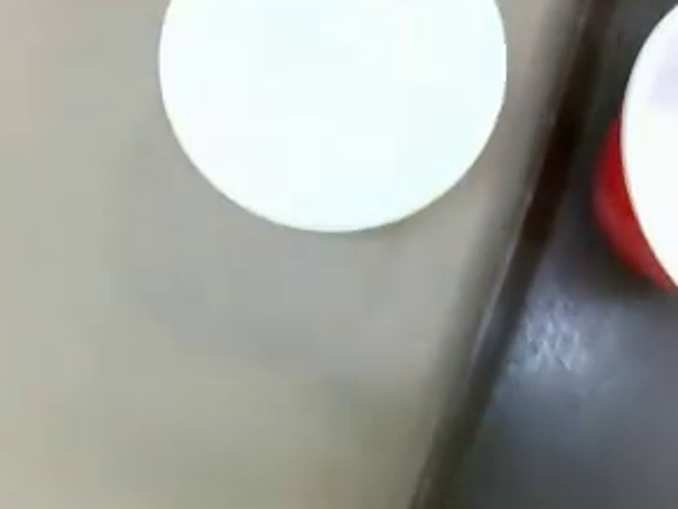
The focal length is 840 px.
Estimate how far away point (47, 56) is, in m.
0.321
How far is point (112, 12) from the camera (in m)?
0.317
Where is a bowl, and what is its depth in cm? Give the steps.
Location: (333, 61)
Edges: (159, 61), (507, 61)
Span in pixels = 507 - 159 = 348 px
True span ≈ 11.3 cm
Distance from the camera = focal length · true span / span in pixels = 840 · 11.3 / 348 = 27.3 cm
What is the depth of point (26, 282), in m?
0.327
